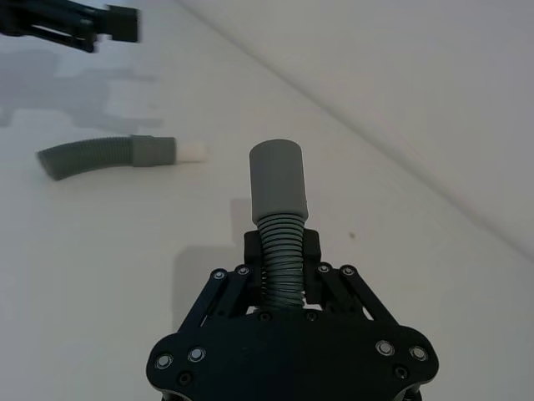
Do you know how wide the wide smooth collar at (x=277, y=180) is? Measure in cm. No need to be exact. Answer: The span of the wide smooth collar at (x=277, y=180) from edge to edge is 3 cm.
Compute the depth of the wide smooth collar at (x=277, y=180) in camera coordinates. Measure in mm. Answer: The wide smooth collar at (x=277, y=180) appears at a camera distance of 168 mm.
